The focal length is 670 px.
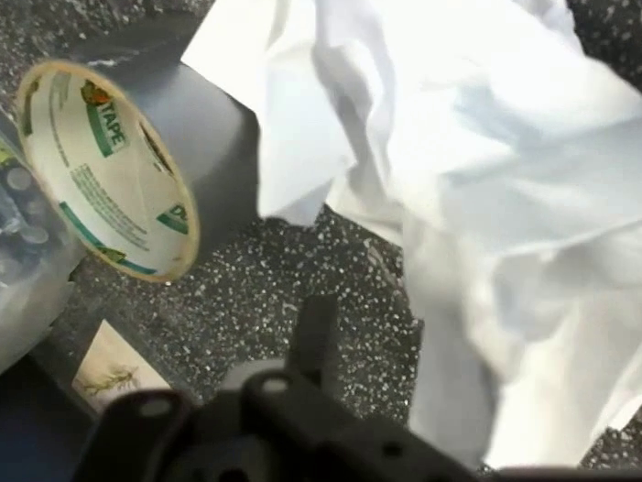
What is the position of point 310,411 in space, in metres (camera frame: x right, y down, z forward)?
(-0.001, 0.025, 0.101)

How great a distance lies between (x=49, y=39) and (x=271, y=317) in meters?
0.153

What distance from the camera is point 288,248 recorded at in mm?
281

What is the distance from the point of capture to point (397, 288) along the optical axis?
0.254 meters

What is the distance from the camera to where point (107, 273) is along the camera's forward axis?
1.285 feet

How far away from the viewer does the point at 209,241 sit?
232 millimetres

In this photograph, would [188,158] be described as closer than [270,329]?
Yes

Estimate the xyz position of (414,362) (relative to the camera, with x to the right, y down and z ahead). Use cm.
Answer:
(3.8, 4.9, 26.9)

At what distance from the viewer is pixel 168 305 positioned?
0.368 m

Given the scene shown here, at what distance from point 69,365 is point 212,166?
32.9 cm

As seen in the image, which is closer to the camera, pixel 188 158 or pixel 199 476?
pixel 199 476

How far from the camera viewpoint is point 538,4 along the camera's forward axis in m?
0.155

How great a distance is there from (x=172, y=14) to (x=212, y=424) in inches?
6.86

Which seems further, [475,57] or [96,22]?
[96,22]

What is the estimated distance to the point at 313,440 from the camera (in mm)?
94

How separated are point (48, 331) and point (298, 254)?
267 millimetres

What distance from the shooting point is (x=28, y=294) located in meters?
0.375

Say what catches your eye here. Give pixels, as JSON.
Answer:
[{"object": "crumpled white paper", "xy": [485, 138]}]
